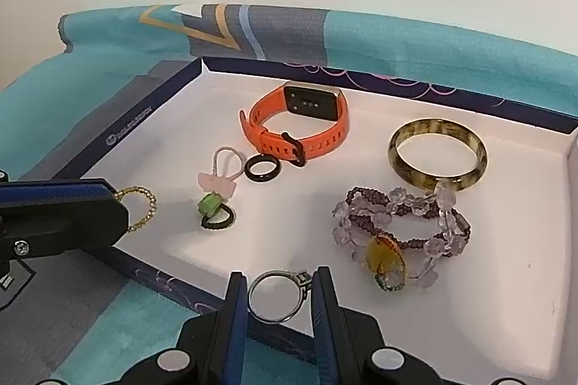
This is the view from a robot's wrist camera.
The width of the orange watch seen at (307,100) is 7 centimetres.
